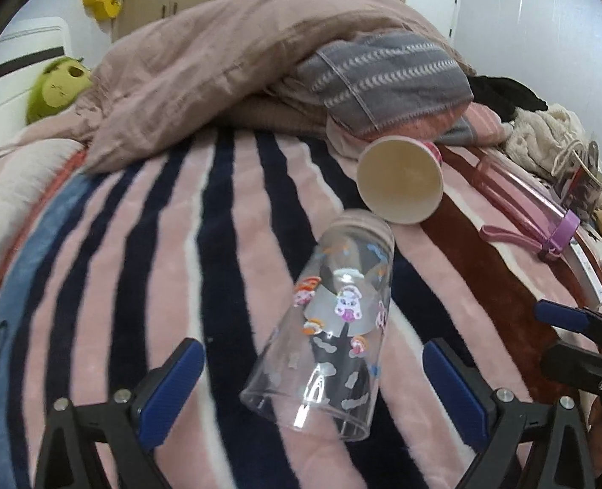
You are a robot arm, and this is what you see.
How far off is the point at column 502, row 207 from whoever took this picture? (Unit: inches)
About 10.8in from the camera.
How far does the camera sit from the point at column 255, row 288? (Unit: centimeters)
The depth is 17.8cm.
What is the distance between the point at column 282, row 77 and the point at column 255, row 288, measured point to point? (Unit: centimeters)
I get 37.6cm.
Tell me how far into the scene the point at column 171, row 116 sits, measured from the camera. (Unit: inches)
Roughly 12.5in.
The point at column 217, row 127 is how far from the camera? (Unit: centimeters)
The depth is 45.2cm.
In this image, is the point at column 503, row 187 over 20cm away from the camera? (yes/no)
Yes.
